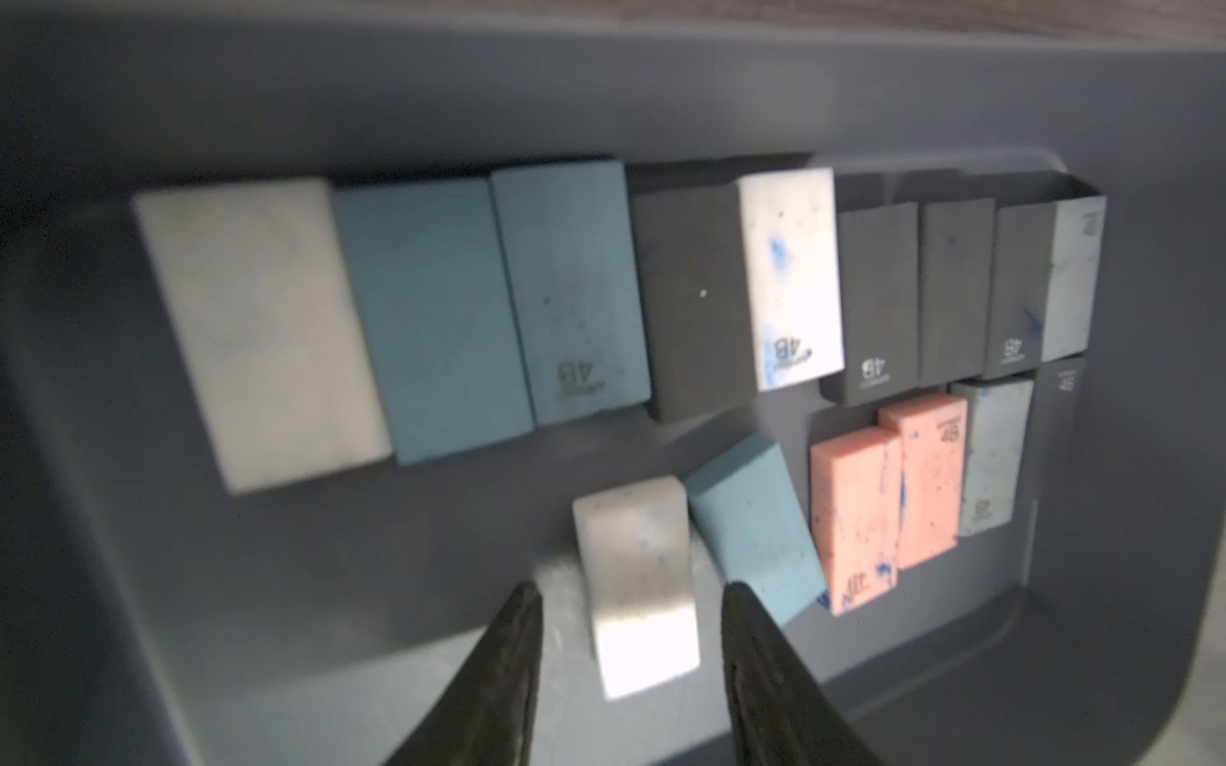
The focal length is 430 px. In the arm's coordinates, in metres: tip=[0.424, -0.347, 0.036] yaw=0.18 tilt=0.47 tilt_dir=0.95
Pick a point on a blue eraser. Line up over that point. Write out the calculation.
Blue eraser: pixel (749, 525)
Spot straight below the gripper: (624, 610)
Error right in the picture ≈ 0.030 m
Error up in the picture ≈ 0.015 m
Picture right, in the arm's axes = (cos(yaw), sin(yaw)) = (cos(0.18), sin(0.18)) = (0.984, 0.179)
Picture up, in the arm's axes = (-sin(yaw), cos(yaw)) = (-0.179, 0.984)
Move = error right × picture right + error up × picture up = 0.030 × (0.984, 0.179) + 0.015 × (-0.179, 0.984) = (0.027, 0.020) m
New position = tip + move = (0.424, -0.347) + (0.027, 0.020) = (0.451, -0.327) m
Distance to move = √(0.027² + 0.020²) = 0.034 m
Already lined up (within 0.02 m)? 0.034 ≥ 0.02, so no
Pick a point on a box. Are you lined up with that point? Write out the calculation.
Box: pixel (266, 598)
Spot straight below the gripper: (624, 610)
Error right in the picture ≈ -0.070 m
Error up in the picture ≈ 0.011 m
Picture right, in the arm's axes = (cos(yaw), sin(yaw)) = (cos(0.18), sin(0.18)) = (0.984, 0.179)
Picture up, in the arm's axes = (-sin(yaw), cos(yaw)) = (-0.179, 0.984)
Move = error right × picture right + error up × picture up = -0.070 × (0.984, 0.179) + 0.011 × (-0.179, 0.984) = (-0.071, -0.002) m
New position = tip + move = (0.424, -0.347) + (-0.071, -0.002) = (0.353, -0.349) m
Distance to move = √((-0.071)² + (-0.002)²) = 0.071 m
Lined up (within 0.02 m)? 0.071 ≥ 0.02, so no
